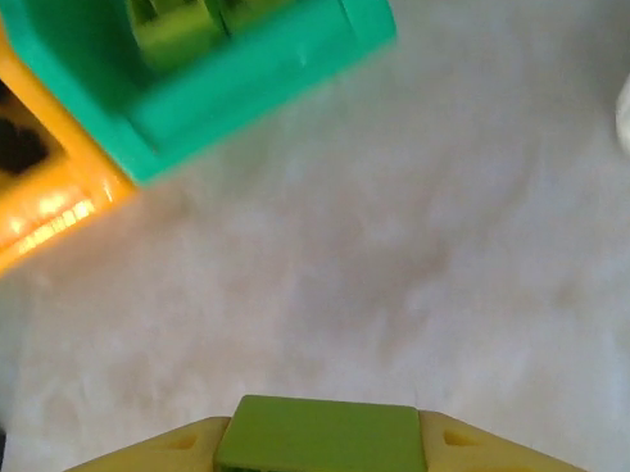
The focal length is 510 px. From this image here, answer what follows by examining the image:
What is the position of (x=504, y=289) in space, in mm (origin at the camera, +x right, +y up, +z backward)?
(74, -21, -196)

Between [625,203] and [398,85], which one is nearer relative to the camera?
[625,203]

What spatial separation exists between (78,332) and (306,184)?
0.13 metres

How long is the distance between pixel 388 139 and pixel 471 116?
3.5cm

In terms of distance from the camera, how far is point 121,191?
20.8 centimetres

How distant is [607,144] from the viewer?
194mm

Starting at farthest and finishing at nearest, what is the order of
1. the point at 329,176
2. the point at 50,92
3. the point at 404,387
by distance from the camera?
the point at 329,176
the point at 404,387
the point at 50,92

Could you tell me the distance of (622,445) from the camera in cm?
17.9

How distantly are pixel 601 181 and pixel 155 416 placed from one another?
0.21 m

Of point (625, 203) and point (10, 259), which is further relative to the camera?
point (10, 259)

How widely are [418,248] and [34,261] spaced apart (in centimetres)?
19.4

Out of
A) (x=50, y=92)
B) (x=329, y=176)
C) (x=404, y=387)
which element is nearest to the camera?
(x=50, y=92)

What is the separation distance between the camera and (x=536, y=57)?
0.672ft

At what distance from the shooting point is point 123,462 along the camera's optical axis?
0.07 m

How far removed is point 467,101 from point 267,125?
0.09 meters

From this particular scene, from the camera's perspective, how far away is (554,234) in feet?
0.64

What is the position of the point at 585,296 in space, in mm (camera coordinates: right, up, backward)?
(101, -23, -188)

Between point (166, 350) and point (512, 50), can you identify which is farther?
point (166, 350)

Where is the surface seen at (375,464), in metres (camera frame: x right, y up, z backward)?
(0.009, -0.033, -0.072)

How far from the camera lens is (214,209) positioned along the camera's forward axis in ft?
0.77

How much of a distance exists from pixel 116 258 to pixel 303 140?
4.23 inches

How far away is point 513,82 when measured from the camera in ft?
0.68

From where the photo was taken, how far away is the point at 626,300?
0.606 ft
